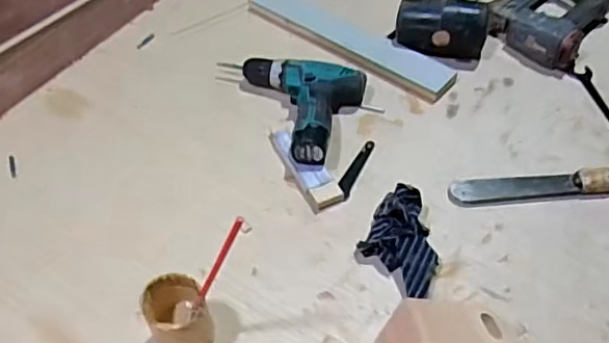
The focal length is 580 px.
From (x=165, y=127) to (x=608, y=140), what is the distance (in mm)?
614

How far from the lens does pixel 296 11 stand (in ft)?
3.216

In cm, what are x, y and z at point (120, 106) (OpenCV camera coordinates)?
(-27.6, -9.7, 86.7)

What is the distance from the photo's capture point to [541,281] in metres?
0.676

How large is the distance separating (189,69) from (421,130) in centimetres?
37.7

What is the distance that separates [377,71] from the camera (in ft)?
2.936

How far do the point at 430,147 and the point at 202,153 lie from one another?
0.317 metres

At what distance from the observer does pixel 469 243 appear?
708 millimetres

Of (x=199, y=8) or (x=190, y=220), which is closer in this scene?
(x=190, y=220)

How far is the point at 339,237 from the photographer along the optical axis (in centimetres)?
71.5

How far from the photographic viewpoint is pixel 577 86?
2.803 feet

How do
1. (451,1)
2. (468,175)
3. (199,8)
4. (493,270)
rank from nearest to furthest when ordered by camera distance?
(493,270) → (468,175) → (451,1) → (199,8)

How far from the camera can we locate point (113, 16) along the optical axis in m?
1.045

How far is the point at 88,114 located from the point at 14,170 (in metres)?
0.130

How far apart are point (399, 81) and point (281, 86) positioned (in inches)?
7.13

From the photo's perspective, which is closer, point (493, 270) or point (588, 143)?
point (493, 270)

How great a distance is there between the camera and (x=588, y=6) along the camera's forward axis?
0.911 meters

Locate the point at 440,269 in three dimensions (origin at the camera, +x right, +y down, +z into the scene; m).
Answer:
(0.160, 0.116, 0.683)

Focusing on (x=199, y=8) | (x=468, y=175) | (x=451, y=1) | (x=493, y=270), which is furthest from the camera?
(x=199, y=8)

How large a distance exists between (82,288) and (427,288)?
0.403 m

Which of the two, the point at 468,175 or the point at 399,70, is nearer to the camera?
the point at 468,175

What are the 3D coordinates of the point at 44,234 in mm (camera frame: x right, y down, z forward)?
(-335, 81, 746)

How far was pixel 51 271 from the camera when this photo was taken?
2.313ft
